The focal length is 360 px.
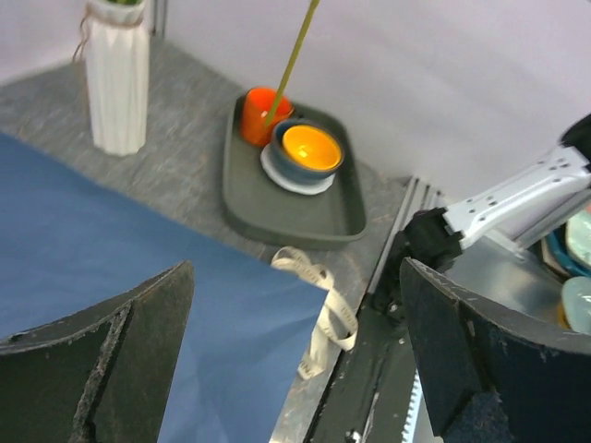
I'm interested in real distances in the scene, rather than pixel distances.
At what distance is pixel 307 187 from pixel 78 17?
1.829 feet

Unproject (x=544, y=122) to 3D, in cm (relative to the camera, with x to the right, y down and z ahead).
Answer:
(47.3, -19.6, 69.4)

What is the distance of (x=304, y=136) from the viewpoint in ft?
2.268

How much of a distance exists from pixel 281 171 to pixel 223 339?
322 mm

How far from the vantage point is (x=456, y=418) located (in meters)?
0.096

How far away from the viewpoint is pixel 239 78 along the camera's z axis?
87.4cm

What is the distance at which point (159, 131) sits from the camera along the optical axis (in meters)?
0.665

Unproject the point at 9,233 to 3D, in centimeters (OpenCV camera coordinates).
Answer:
(-37.3, 1.3, 45.8)

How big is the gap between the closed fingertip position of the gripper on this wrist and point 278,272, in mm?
389

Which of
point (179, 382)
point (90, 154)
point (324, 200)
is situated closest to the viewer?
point (179, 382)

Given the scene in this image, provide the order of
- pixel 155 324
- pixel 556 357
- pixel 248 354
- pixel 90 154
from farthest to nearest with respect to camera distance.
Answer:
pixel 90 154, pixel 248 354, pixel 155 324, pixel 556 357

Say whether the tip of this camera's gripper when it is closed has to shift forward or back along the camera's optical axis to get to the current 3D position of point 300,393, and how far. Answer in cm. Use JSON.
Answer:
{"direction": "forward", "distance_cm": 31.7}

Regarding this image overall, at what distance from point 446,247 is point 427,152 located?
36.5 centimetres

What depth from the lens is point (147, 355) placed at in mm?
103

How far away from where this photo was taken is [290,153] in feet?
2.097

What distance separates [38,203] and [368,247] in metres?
0.527

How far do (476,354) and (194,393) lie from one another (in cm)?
41.1

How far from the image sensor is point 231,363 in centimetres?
45.6

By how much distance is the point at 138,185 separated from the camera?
0.577m

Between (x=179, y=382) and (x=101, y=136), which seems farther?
(x=101, y=136)

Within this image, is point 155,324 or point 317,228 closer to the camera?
point 155,324

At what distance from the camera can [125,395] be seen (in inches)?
3.55

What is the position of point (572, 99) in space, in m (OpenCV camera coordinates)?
(0.497, -0.227, 0.655)

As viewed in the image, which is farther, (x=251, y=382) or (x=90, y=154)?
(x=90, y=154)

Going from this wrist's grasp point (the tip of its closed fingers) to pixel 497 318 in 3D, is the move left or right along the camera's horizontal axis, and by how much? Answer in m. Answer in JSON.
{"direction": "right", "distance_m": 0.048}

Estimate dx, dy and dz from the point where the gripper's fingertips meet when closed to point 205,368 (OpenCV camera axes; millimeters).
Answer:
(-116, 161, 293)

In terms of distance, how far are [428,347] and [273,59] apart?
32.76 inches
